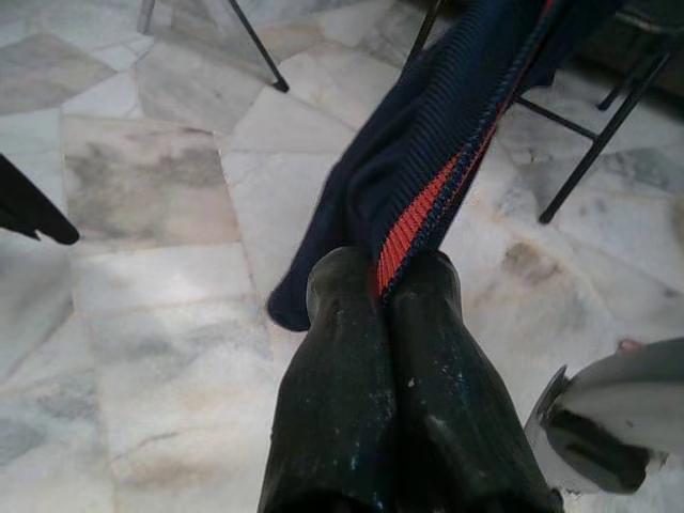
Input: Can you measure the spot at <204, 281> to the spot at <68, 77>? [inches] Format: JSON
Output: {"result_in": 24.4}
Input: Which one is closer up, the spot at <68, 77> or the spot at <204, 281>? Format: JSON
Output: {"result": "spot at <204, 281>"}
Input: the camera and the spot at <169, 61> more than 80 inches apart? Format: JSON
Output: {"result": false}
